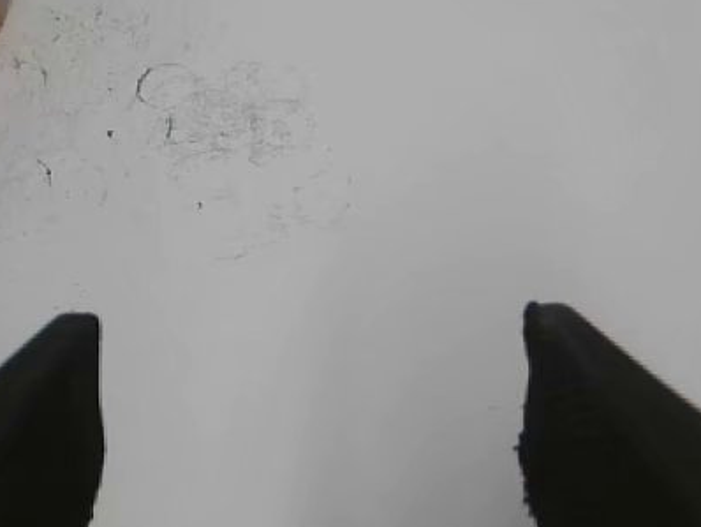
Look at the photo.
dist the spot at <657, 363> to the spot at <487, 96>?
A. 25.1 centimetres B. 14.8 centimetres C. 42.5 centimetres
B
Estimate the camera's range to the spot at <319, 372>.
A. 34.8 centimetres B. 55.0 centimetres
A
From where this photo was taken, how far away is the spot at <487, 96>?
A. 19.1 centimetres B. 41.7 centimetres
B
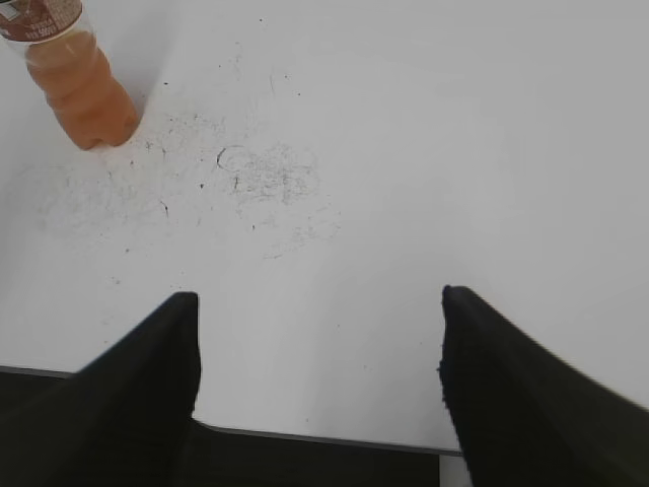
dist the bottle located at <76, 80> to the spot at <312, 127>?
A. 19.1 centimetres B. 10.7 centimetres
A
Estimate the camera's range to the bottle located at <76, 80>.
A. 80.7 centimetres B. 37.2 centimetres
B
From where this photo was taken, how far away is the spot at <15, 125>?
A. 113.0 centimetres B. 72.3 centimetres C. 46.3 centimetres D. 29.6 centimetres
C
